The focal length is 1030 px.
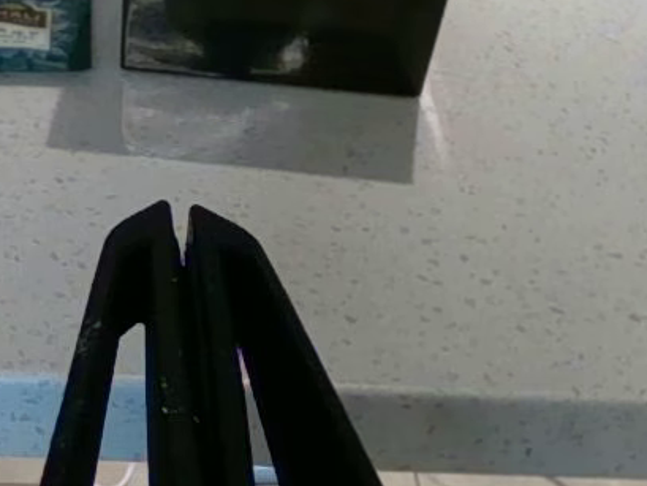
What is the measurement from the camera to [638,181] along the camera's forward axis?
44.3 centimetres

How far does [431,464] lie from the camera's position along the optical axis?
0.347 meters

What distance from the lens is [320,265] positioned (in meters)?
0.372

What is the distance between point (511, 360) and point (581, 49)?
225 mm

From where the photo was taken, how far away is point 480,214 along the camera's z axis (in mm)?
410

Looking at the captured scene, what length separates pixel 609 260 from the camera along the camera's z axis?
401 mm

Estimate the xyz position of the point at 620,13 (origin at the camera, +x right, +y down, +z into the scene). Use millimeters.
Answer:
(142, -113, 562)

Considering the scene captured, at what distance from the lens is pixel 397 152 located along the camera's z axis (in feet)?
1.428

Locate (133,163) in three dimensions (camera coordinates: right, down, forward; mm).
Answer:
(-75, -31, 402)

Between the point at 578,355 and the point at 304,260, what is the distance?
94 mm

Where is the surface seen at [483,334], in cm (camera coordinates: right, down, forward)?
(5.0, 3.1, 35.7)

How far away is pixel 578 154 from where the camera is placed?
0.454m

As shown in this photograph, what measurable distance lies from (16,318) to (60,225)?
0.052 metres

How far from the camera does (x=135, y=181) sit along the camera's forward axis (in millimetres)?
392

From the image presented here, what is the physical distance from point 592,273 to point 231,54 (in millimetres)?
171

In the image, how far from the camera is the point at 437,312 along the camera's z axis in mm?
362
